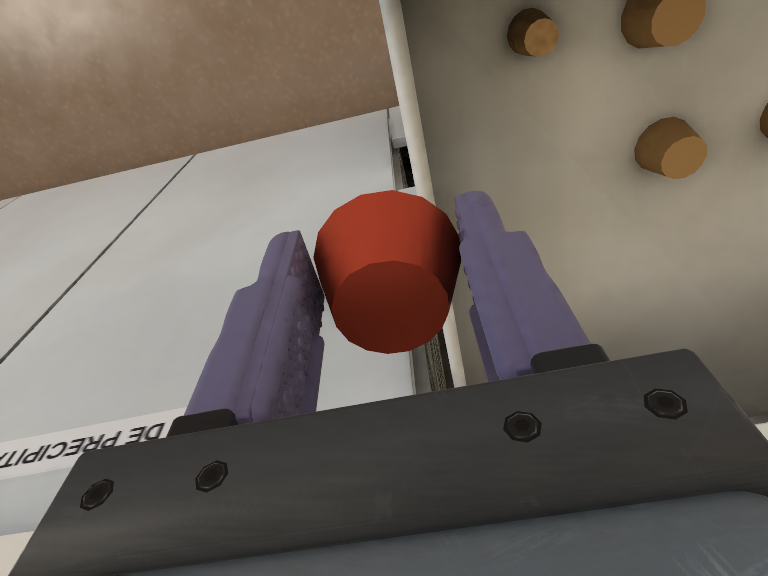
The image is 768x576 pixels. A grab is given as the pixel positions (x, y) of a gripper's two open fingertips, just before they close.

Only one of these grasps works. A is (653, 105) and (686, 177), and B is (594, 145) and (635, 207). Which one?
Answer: A

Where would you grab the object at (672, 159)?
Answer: [[633, 182], [699, 105]]

